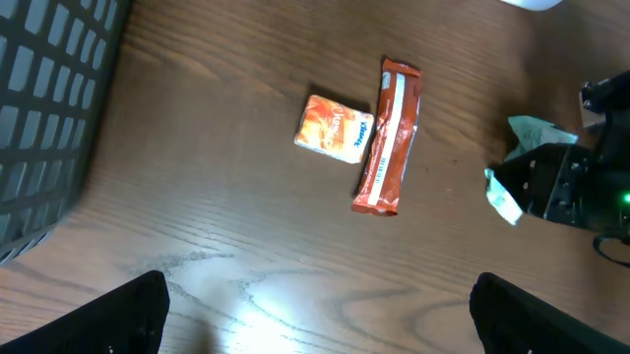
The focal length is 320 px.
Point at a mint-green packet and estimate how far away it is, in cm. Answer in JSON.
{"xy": [527, 133], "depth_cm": 37.7}
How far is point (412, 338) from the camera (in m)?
0.39
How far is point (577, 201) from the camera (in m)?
0.26
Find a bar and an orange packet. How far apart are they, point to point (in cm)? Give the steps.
Bar: at (390, 139), depth ≈ 34.6 cm
Orange packet: at (335, 128), depth ≈ 33.3 cm
Difference across the image ≈ 6.1 cm
Depth difference = 34.6 - 33.3 = 1.3 cm
Distance = √(difference across the image² + depth difference²) = √(6.1² + 1.3²) = 6.2 cm
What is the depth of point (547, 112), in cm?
40.0
